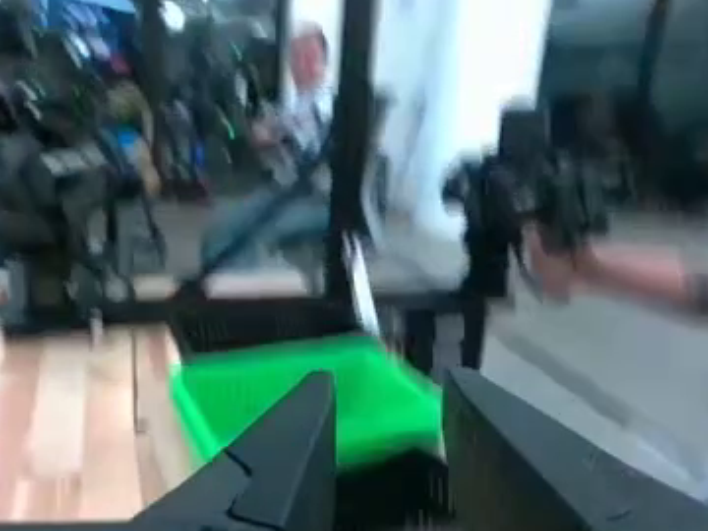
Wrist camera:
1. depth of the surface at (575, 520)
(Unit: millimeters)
61 millimeters.
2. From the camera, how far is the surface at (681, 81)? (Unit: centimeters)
426.8 centimeters.
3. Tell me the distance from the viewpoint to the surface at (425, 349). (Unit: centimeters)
93.8 centimeters.
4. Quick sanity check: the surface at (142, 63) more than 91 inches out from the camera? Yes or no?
Yes.
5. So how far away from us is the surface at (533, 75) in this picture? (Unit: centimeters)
424.9 centimeters.
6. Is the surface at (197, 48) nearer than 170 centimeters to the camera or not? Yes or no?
No.
